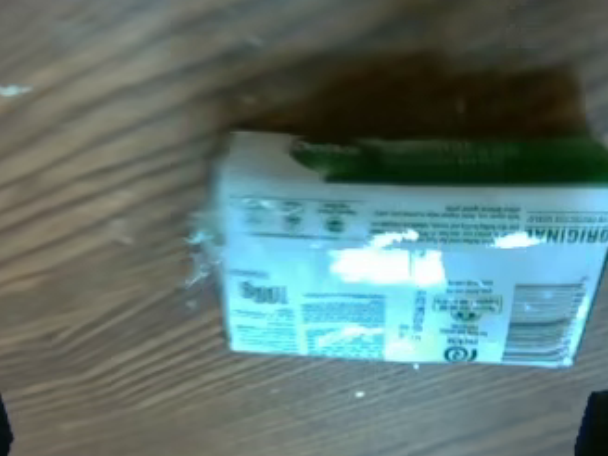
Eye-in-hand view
**Question:** the camera and the surface at (95, 164) less than 10cm apart?
**Answer:** Nope.

**Question:** Say whether the surface at (195, 65) is located less than 30cm from the camera that shot this.
**Answer:** Yep.

**Question:** Which is closest to the camera between the surface at (301, 345) and the surface at (373, 162)?
**Answer:** The surface at (373, 162).

**Question:** Depth to the surface at (499, 379), please. [cm]
**Answer:** 18.7cm.

**Question:** The surface at (360, 291) is how far from the camera (cm)?
**Answer:** 13.8cm.

**Question:** Find the distance between the surface at (373, 162) and the surface at (301, 345). [cm]
**Answer:** 5.0cm.

**Question:** At what distance from the camera does the surface at (395, 136) appear (cm)?
**Answer:** 14.8cm.

